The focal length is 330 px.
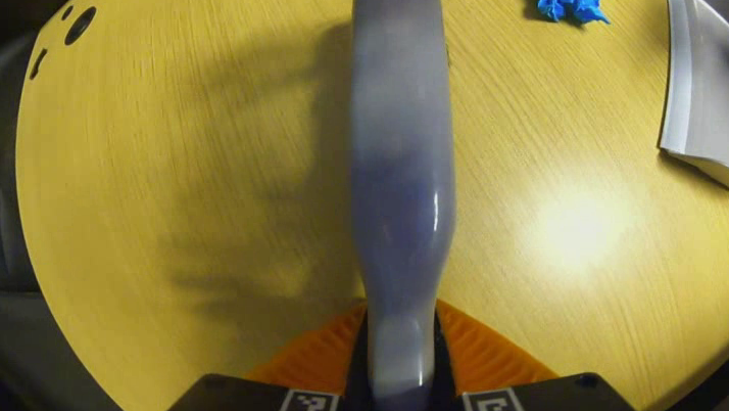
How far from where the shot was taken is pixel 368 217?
0.352 ft

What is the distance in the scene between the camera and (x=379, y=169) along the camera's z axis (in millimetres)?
105

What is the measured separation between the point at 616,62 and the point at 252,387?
26.2 centimetres

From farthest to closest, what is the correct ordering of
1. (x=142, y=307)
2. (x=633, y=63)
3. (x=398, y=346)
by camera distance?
(x=142, y=307) → (x=633, y=63) → (x=398, y=346)

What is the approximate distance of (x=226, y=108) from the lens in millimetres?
180

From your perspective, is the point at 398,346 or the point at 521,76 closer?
the point at 398,346

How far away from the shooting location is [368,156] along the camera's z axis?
10.6 cm

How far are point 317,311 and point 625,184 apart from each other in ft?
0.638

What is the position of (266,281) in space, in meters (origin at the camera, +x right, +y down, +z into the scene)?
(-0.054, 0.049, 0.172)

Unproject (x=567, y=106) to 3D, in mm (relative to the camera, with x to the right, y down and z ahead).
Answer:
(116, -61, 152)

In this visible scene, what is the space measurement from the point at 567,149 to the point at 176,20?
297 mm

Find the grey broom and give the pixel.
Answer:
(400, 128)

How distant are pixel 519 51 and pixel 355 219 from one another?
0.485ft

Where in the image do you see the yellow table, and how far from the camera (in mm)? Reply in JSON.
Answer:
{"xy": [206, 128], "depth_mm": 181}

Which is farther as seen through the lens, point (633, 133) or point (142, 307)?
point (142, 307)

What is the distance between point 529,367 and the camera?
0.087m

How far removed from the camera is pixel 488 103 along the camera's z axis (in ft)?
0.519

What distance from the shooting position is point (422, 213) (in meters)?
0.103

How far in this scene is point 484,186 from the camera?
15.9 cm
